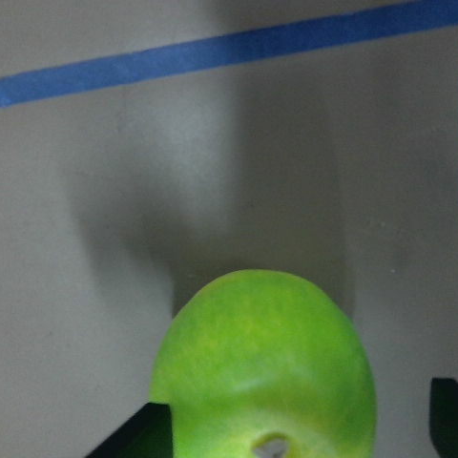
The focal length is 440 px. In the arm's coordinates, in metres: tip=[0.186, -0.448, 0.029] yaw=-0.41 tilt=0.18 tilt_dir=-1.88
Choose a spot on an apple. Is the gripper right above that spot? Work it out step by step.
Apple: at (260, 374)
Spot straight below the gripper: (285, 339)
Offset right in the image ≈ -0.012 m
Offset up in the image ≈ 0.027 m, after correcting for the viewing angle (in raw pixels, the point is below the landing spot)
Image right, in the arm's axes = (cos(yaw), sin(yaw)) = (cos(-0.41), sin(-0.41)) = (0.917, -0.399)
Image up, in the arm's axes = (-sin(yaw), cos(yaw)) = (0.399, 0.917)
Move = offset right × image right + offset up × image up = -0.012 × (0.917, -0.399) + 0.027 × (0.399, 0.917) = (0.000, 0.030) m
Target = tip + move = (0.186, -0.448) + (0.000, 0.030) = (0.186, -0.418) m
Distance to move = √(0.000² + 0.030²) = 0.030 m
Lined up (within 0.02 m)? 0.030 ≥ 0.02, so no
